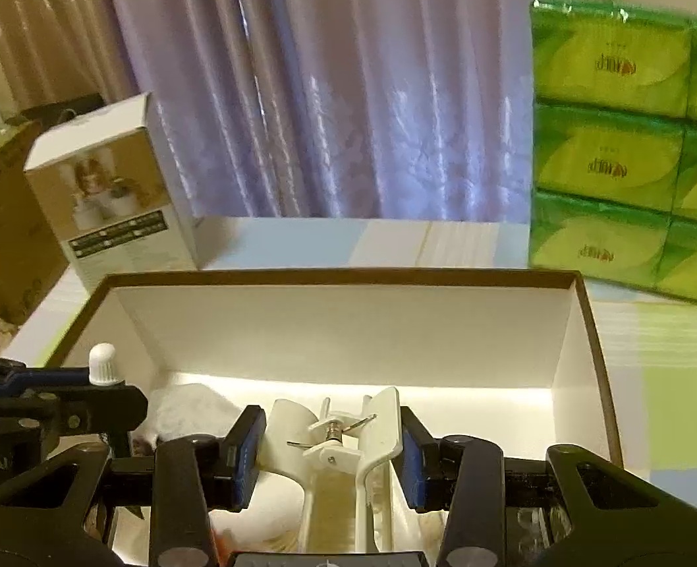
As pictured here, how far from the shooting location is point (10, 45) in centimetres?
132.6

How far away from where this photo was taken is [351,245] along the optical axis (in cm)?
53.0

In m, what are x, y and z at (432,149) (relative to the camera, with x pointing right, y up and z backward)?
(0.241, 0.380, -1.359)

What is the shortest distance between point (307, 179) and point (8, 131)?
35.77 inches

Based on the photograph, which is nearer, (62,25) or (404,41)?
(404,41)

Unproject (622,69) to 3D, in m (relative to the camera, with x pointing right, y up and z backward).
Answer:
(0.213, 0.166, -0.313)

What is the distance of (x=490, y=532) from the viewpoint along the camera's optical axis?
0.063m

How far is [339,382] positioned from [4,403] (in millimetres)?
282

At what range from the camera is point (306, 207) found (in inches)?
60.54

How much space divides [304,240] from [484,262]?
199mm

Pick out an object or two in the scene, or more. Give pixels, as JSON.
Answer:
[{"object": "white clip", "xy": [355, 450]}]

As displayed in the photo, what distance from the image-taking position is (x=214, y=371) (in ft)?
1.331

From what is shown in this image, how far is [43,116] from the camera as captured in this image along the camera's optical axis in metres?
1.325

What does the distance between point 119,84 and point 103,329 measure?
127.8cm

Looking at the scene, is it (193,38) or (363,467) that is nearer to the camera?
(363,467)

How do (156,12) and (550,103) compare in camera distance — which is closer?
(550,103)

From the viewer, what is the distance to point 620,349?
369 mm

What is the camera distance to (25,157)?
1.046 m
